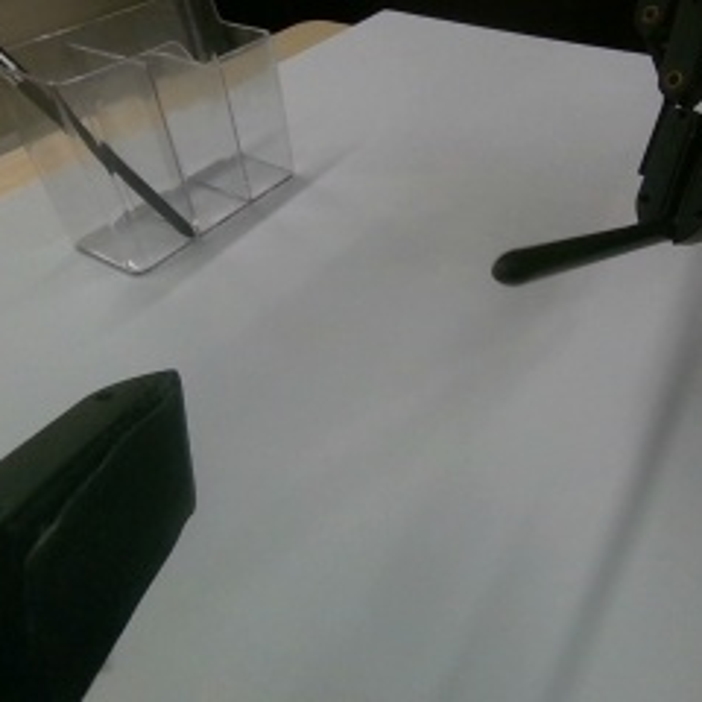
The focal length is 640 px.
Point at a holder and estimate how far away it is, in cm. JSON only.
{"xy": [159, 74], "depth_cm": 29.2}
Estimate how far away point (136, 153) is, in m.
0.298
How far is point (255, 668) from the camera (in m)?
0.189
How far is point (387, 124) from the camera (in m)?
0.450
